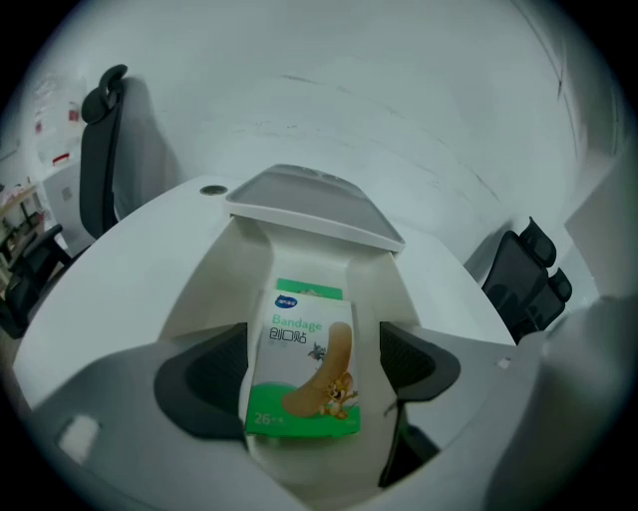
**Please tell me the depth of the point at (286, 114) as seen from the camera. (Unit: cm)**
30.5

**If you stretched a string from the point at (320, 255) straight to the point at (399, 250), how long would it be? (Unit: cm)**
10.0

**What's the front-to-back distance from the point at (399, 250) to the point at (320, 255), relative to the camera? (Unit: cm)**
5.0

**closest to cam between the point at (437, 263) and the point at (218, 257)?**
point at (218, 257)

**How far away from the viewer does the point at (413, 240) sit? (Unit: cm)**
41.9

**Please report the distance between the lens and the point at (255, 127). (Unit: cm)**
31.8

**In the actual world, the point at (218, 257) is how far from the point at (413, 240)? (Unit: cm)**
48.6

